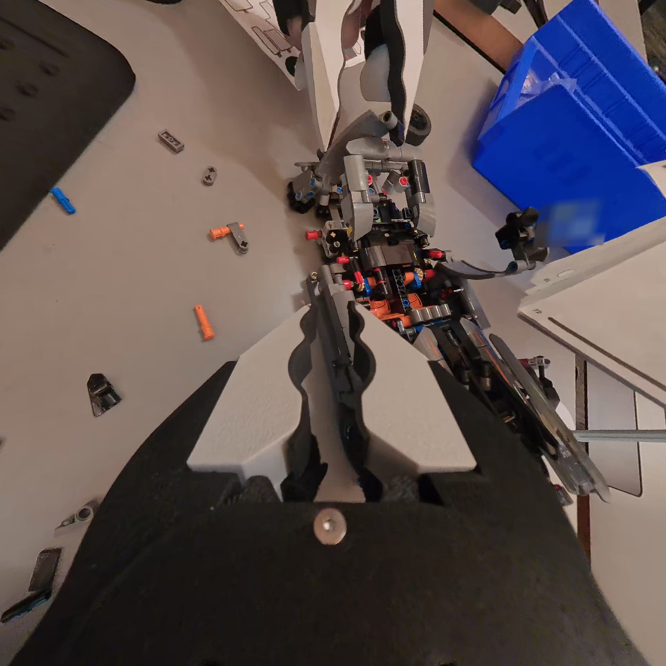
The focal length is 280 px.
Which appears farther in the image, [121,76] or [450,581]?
[121,76]

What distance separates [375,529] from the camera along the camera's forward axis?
4.9 cm

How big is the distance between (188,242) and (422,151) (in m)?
0.27

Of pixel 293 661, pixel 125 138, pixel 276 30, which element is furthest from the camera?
pixel 276 30

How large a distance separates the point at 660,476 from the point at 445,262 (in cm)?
41.3

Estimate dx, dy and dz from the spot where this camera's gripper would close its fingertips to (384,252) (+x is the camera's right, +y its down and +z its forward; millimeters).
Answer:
(37, -43, 49)

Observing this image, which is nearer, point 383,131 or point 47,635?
point 47,635

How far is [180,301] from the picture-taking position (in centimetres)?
19.1

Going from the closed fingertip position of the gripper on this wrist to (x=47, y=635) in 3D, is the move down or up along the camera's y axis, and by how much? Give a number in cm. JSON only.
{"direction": "down", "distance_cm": 5.9}

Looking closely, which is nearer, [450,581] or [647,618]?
[450,581]

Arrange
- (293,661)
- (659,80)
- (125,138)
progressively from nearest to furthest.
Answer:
(293,661)
(125,138)
(659,80)

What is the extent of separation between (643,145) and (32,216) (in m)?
0.69

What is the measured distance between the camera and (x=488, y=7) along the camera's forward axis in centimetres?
35.9

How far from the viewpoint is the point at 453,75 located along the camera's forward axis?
370 millimetres

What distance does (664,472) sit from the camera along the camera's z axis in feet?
1.13

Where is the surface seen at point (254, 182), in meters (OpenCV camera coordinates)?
(-0.065, -0.124, 0.231)

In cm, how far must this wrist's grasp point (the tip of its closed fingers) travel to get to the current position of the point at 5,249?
19.4

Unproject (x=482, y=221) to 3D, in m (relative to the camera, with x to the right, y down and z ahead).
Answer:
(0.175, -0.131, 0.326)

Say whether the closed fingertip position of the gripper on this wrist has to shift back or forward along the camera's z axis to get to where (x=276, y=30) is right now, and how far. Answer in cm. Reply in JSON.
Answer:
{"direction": "forward", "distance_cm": 12.1}

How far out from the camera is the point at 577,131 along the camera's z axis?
10.39 inches

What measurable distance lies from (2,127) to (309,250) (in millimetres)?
190

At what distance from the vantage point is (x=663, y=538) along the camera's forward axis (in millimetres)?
318

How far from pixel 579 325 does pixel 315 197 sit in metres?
0.20

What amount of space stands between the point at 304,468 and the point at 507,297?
0.921ft

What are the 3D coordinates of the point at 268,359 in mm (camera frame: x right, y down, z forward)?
(-22, 9, 94)

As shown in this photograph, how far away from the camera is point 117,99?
19.9 cm

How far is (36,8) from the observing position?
17.8cm
